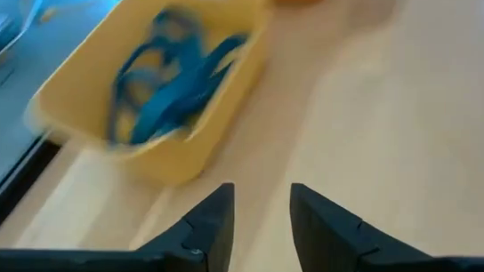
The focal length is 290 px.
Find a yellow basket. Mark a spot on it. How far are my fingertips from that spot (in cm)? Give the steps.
Where the fingertips would meet: at (257, 199), depth ≈ 11.0 cm
Yellow basket: at (69, 106), depth ≈ 24.9 cm
Forward = object depth - fingertip depth = 24.9 - 11.0 = 13.9 cm
Right of the fingertips ≈ -15.0 cm
Down from the fingertips ≈ -5.7 cm
Straight-line distance = √(forward² + right² + down²) = √(13.9² + (-15.0)² + (-5.7)²) = 21.2 cm
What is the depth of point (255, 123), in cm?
26.1
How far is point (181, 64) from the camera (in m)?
0.292
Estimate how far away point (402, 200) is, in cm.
19.5
